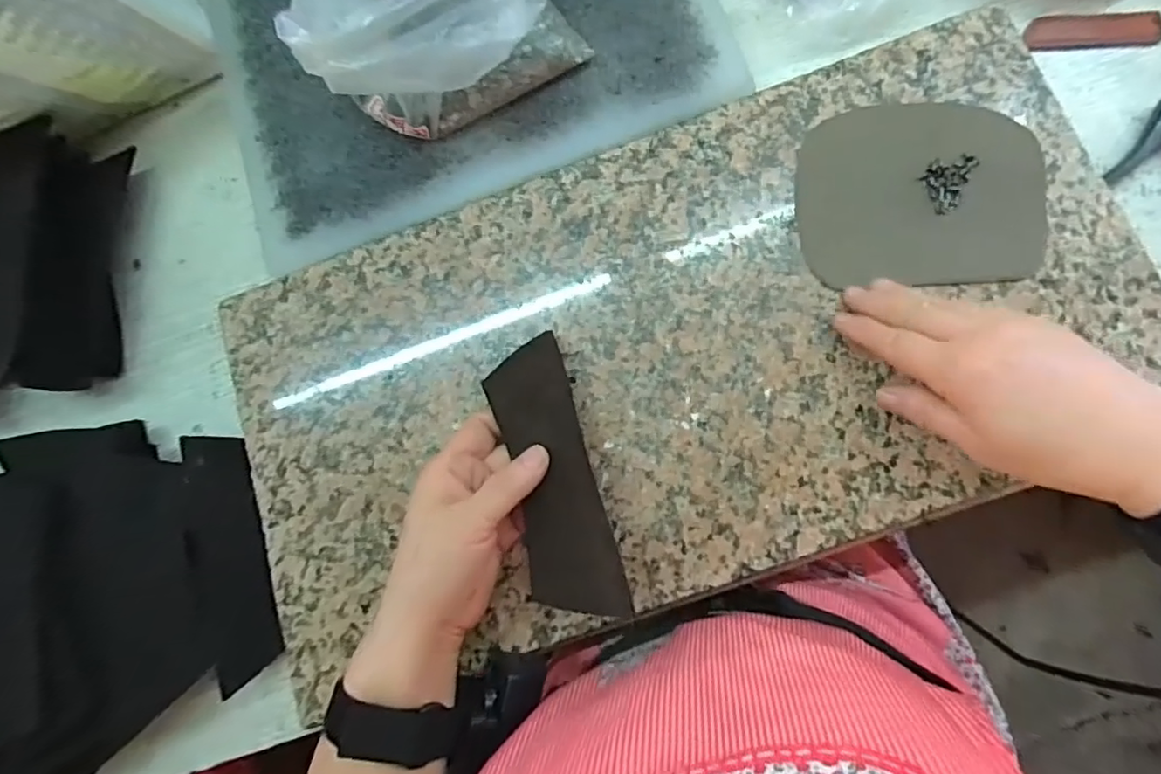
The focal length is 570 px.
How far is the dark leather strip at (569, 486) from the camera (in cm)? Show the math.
Opposite edges: (529, 340), (603, 617)
Actual span ≈ 17.0 cm
Span in pixels = sqrt((603 - 529)^2 + (617 - 340)^2) = 287 px
Depth = focal length * actual span / span in pixels = 570 * 17.0 / 287 = 33.8 cm
